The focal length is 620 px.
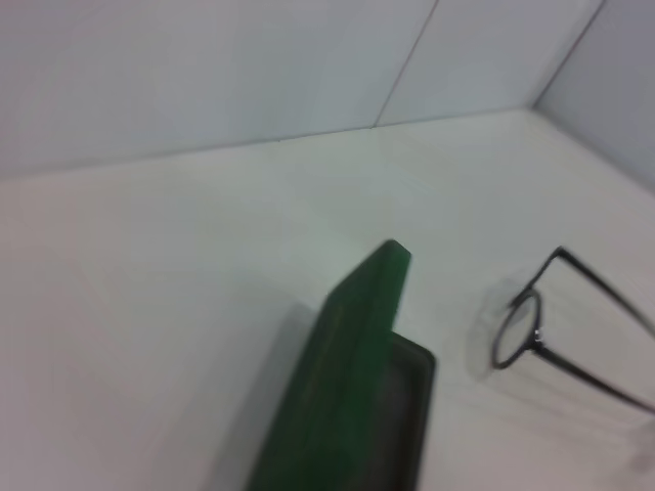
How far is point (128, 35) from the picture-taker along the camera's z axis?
0.37 m

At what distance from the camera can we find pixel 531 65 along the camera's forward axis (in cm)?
81.1

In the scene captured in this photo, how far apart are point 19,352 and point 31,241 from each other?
8.0 centimetres

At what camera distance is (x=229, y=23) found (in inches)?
16.25

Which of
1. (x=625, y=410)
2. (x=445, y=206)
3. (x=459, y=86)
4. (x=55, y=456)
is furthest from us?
(x=459, y=86)

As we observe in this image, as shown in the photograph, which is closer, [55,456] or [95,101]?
[55,456]

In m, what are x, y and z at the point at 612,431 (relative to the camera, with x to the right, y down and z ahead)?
(0.195, 0.123, 0.421)

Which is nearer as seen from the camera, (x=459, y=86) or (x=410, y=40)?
(x=410, y=40)

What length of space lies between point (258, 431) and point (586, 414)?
23.4 cm

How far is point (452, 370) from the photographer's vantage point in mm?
410

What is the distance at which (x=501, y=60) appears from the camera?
741 mm

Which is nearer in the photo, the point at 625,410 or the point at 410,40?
the point at 625,410

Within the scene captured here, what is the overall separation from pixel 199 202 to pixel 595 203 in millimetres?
465

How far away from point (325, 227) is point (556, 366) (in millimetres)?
192

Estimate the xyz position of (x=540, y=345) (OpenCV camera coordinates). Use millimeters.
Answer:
(152, 67, 433)

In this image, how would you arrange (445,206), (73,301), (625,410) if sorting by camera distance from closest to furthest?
1. (73,301)
2. (625,410)
3. (445,206)

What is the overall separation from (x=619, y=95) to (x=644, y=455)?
0.56 m

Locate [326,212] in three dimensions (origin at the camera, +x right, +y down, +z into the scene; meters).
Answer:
(0.005, -0.029, 0.494)

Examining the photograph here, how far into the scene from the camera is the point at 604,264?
59.5 cm

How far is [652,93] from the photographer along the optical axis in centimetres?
80.0

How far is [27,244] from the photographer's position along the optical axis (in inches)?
14.22

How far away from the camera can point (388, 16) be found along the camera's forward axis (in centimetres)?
52.4

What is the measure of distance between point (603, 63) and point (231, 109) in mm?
579
